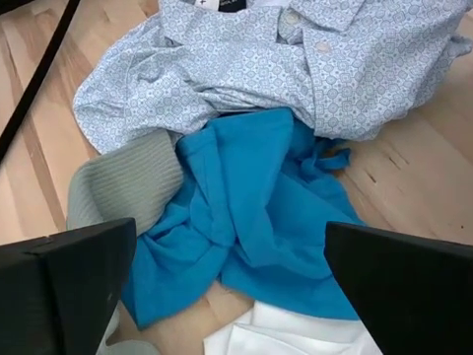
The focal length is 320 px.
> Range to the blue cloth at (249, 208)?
0.237 m
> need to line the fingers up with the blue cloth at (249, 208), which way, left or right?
Right
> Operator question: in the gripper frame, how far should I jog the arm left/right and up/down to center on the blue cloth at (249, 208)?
0.024 m right / 0.048 m down
